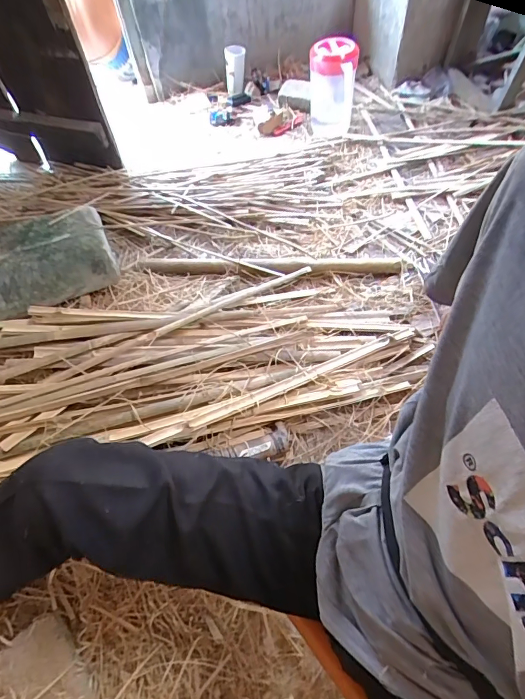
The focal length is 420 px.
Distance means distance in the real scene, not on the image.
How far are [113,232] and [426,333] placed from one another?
91.5cm

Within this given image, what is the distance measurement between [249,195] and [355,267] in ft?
1.31

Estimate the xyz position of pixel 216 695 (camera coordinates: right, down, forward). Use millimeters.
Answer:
(-73, 552, 669)

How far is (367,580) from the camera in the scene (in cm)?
43.0

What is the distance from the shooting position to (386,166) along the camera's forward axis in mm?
1374

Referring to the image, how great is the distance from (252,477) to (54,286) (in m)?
0.79

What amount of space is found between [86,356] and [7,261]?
0.39 meters

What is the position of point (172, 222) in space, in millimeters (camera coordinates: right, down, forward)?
(-262, -373, 1227)

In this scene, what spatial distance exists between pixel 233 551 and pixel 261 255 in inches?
33.71

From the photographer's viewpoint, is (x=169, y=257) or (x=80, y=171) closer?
(x=169, y=257)

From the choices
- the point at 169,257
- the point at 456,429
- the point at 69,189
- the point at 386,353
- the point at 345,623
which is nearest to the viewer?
the point at 456,429

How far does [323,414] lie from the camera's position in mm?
888

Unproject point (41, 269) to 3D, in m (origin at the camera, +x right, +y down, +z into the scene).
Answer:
(-0.539, -0.195, 1.024)

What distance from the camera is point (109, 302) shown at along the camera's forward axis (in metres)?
1.13

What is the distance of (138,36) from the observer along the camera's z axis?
1434 mm

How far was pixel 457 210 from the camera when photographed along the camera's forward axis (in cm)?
121.8

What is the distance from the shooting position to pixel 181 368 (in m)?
0.90

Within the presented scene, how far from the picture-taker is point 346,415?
885 mm

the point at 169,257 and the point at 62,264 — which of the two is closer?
the point at 62,264

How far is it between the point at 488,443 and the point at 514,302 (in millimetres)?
98

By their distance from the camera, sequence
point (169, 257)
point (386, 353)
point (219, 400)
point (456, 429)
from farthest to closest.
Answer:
1. point (169, 257)
2. point (386, 353)
3. point (219, 400)
4. point (456, 429)

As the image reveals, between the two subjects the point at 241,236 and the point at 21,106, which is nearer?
the point at 241,236

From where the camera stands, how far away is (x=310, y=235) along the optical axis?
1.22 meters
